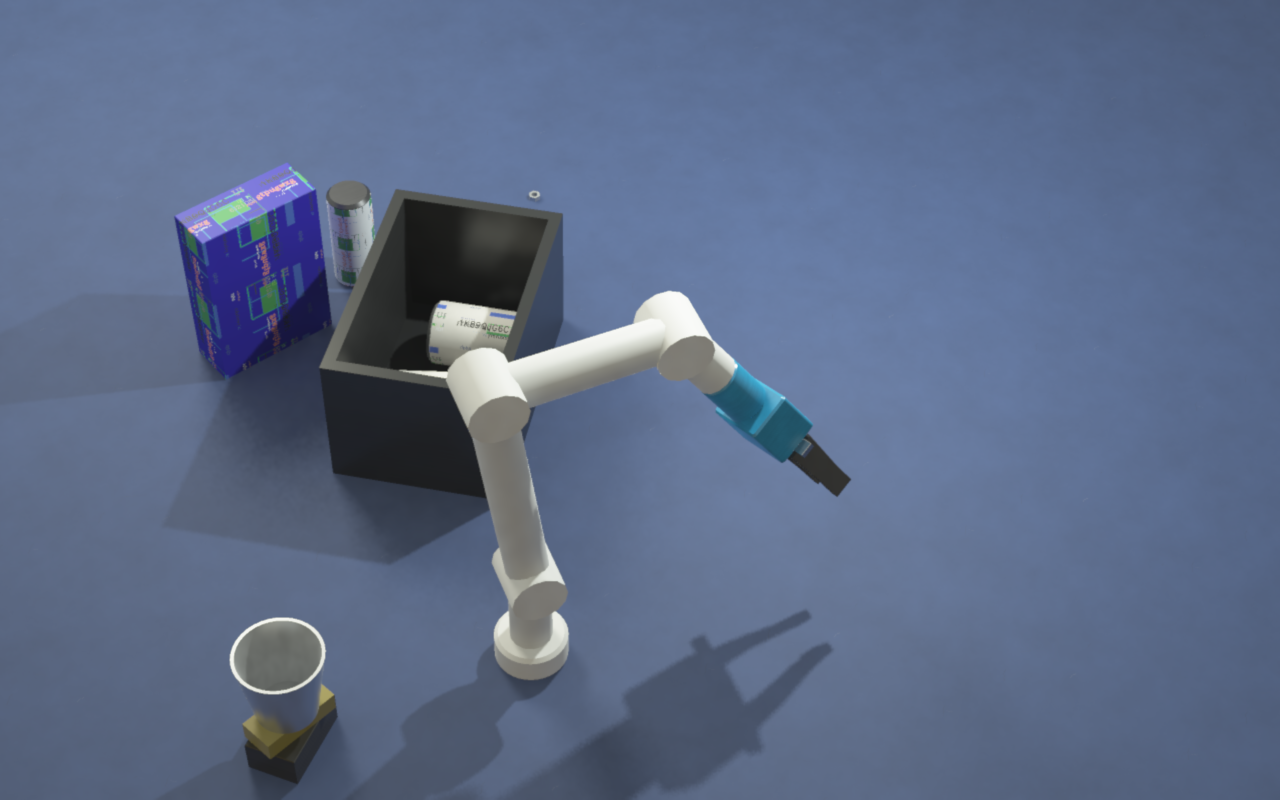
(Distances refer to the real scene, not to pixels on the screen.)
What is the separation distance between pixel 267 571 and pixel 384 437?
0.19m

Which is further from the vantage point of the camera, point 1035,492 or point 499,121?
point 499,121

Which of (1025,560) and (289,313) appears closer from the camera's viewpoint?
(1025,560)

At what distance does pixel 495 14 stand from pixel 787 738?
50.25 inches

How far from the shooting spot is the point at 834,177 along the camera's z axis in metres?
2.71

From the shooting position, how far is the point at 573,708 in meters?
2.12

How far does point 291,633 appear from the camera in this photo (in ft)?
6.61

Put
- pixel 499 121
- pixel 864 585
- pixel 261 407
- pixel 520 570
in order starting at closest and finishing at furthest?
1. pixel 520 570
2. pixel 864 585
3. pixel 261 407
4. pixel 499 121

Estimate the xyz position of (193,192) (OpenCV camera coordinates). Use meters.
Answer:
(-0.575, -0.267, 2.657)

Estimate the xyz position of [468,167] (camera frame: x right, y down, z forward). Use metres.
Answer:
(-0.225, -0.305, 2.703)

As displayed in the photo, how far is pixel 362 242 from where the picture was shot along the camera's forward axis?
8.162 ft

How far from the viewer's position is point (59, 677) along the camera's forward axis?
2.13 metres

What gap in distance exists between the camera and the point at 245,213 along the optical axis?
2.31m

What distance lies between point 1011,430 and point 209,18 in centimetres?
129.5

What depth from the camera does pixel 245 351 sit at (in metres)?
2.42

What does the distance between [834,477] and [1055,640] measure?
0.31m

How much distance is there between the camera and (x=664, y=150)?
107.72 inches
